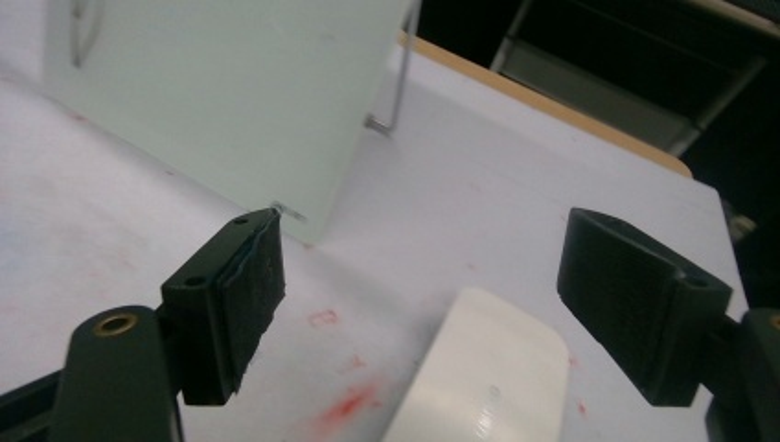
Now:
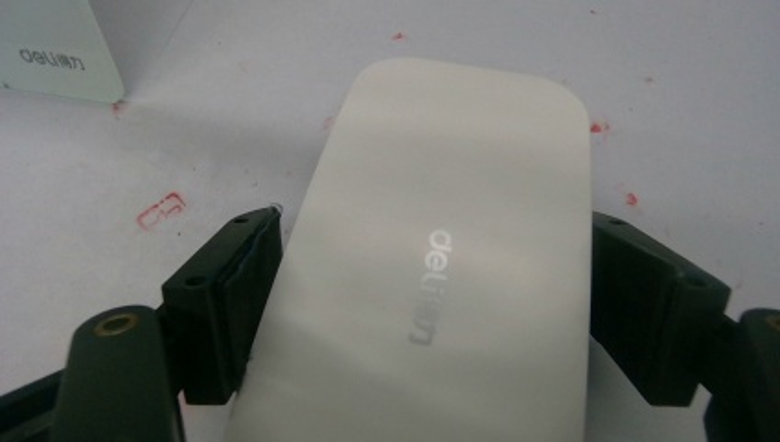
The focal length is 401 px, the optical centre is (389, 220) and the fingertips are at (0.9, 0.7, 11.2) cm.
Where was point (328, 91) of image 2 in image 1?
[427, 284]
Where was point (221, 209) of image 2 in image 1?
[356, 329]
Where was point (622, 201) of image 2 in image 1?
[576, 408]
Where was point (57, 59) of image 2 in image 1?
[293, 213]
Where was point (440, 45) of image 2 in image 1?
[493, 280]
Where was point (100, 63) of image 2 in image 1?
[316, 224]
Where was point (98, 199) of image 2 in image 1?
[288, 298]
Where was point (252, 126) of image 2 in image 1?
[382, 288]
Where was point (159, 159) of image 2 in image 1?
[326, 287]
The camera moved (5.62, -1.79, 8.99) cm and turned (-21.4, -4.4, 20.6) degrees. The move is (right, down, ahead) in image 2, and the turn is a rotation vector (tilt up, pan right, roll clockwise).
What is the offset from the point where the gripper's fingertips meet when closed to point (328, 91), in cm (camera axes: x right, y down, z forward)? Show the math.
Match in image 1: (427, 284)
Lens distortion: small
With the camera's turn undone = (427, 284) rotated by (21.4, 4.4, -20.6) degrees = (452, 111)
Parallax in x = 452 - 328 = 124 px
Pixels from centre = 452 - 389 = 63 px
Depth = (focal length · move right - pixels from centre · move ahead) / parallax = (401 · 5.62 - 63 · 8.99) / 124 = (2253.62 - 566.37) / 124 = 1687.25 / 124 = 13.6 cm
Right of the camera = (x - centre x) · depth / focal length = (328 - 389) · 13.6 / 401 = -2.1 cm
Down from the camera = (y - centre y) · depth / focal length = (91 - 220) · 13.6 / 401 = -4.4 cm
Offset = (right, down, depth) - fingertips = (-2.1, -4.4, 13.6) - (0.9, 0.7, 11.2) = (-3.0, -5.1, 2.4) cm
Between the fingers? no
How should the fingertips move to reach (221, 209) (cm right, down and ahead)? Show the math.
Match in image 1: (356, 329)
Lens distortion: small
With the camera's turn undone = (356, 329) rotated by (21.4, 4.4, -20.6) degrees = (400, 179)
Parallax in x = 400 - 221 = 179 px
Pixels from centre = 400 - 389 = 11 px
Depth = (focal length · move right - pixels from centre · move ahead) / parallax = (401 · 5.62 - 11 · 8.99) / 179 = (2253.62 - 98.89) / 179 = 2154.73 / 179 = 12.0 cm
Right of the camera = (x - centre x) · depth / focal length = (221 - 389) · 12.0 / 401 = -5.0 cm
Down from the camera = (y - centre y) · depth / focal length = (209 - 220) · 12.0 / 401 = -0.3 cm
Offset = (right, down, depth) - fingertips = (-5.0, -0.3, 12.0) - (0.9, 0.7, 11.2) = (-5.9, -1.0, 0.8) cm
Between the fingers? no
